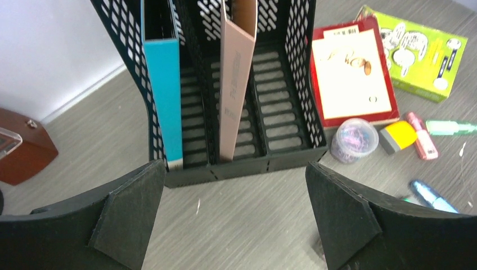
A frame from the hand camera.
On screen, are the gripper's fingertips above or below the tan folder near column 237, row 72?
Below
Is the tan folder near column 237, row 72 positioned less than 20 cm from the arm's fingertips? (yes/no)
Yes
